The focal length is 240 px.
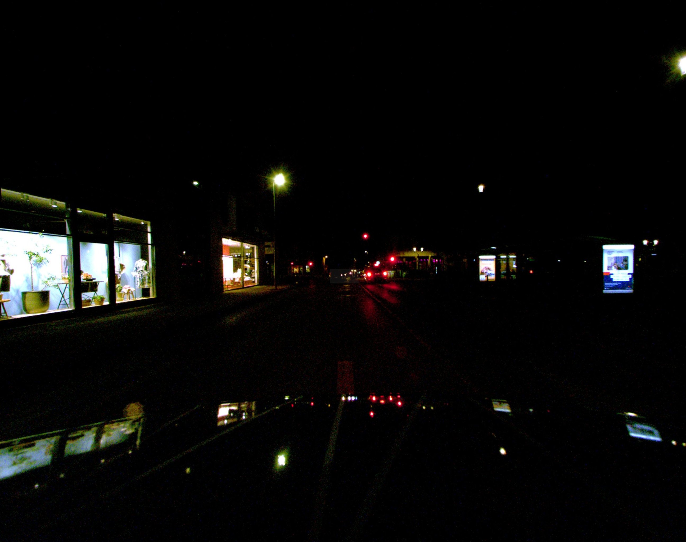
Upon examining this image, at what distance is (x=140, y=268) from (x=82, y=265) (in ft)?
5.75

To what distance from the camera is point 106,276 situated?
8.26m

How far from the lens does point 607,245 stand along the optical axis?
1029 cm

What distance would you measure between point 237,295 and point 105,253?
6348mm

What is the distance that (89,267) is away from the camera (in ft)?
28.0

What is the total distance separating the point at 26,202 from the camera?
654 cm

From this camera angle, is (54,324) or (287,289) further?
(287,289)

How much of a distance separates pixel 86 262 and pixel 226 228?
8270mm

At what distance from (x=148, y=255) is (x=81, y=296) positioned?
12.9 feet

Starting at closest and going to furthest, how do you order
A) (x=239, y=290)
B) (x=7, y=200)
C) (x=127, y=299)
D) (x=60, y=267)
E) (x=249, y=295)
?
(x=7, y=200) → (x=60, y=267) → (x=127, y=299) → (x=249, y=295) → (x=239, y=290)

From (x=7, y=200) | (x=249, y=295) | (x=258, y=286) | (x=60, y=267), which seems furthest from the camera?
(x=258, y=286)

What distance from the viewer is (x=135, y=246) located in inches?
371

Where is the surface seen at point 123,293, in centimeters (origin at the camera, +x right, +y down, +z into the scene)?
(-836, 74, 915)

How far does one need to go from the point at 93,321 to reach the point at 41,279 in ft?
5.92

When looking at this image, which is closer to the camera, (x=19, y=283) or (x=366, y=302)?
(x=19, y=283)

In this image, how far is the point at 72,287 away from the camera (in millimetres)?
7240

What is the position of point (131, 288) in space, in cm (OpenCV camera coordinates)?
(-890, 62, 1010)

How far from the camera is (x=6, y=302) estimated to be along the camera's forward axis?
6470mm

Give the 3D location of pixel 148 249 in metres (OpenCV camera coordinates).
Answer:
(-8.33, -1.02, 10.25)

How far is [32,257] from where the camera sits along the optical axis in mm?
6649

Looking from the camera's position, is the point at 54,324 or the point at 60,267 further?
the point at 60,267

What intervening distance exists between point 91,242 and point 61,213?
1.83 m

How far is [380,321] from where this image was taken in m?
7.36
